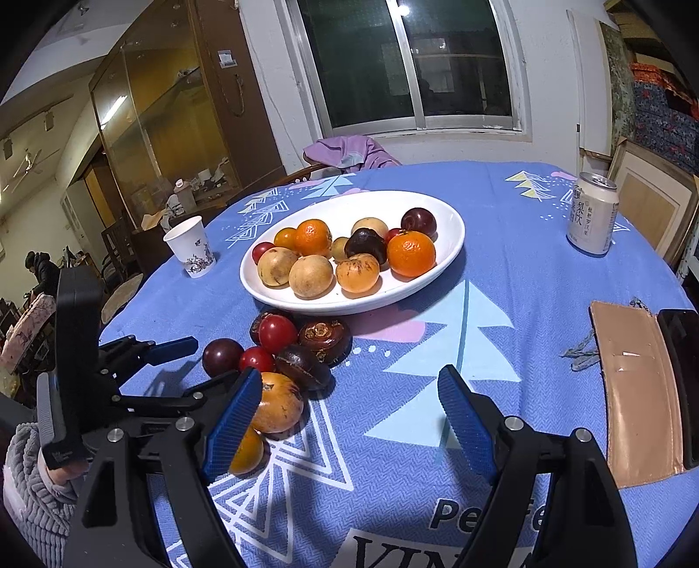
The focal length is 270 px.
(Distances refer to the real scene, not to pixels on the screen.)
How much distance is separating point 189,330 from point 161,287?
7.21 inches

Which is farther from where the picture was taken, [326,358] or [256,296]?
[256,296]

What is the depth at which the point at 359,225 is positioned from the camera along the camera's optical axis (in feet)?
0.987

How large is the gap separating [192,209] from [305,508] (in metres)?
1.438

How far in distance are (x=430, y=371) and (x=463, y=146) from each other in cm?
133.0

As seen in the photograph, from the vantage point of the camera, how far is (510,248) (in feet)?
0.882

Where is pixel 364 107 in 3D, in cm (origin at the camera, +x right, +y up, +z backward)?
(7.4, 106.2, -122.9)

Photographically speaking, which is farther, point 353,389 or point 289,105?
point 289,105

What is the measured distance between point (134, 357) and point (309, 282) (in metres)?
0.176

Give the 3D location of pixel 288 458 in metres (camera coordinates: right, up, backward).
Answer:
(-0.041, -0.107, -0.153)

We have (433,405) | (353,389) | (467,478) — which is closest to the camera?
(467,478)

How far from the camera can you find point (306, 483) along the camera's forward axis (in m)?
0.137

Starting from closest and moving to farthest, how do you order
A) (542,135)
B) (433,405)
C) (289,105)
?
(433,405) < (542,135) < (289,105)

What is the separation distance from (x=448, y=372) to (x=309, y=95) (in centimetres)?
159.7

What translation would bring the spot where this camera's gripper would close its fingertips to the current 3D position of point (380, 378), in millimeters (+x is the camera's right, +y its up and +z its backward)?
(20, -22, -60)

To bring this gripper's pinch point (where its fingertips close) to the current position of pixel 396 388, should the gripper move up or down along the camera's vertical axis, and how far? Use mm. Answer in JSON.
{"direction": "down", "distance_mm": 27}

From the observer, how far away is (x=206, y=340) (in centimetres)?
26.2

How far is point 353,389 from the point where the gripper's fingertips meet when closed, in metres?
0.065

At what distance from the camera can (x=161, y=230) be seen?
1225 mm

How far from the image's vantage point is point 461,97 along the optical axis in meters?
1.020

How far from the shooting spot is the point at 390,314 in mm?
233

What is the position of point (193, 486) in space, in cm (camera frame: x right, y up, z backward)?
(-3.9, -4.7, -4.6)

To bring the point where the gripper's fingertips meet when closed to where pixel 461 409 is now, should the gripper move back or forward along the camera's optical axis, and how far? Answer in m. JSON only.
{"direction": "back", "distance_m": 0.040}

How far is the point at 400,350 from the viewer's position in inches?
8.00

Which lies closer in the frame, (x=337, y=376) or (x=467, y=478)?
(x=467, y=478)

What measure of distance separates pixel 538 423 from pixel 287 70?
1634 millimetres

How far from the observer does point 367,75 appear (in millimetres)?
1089
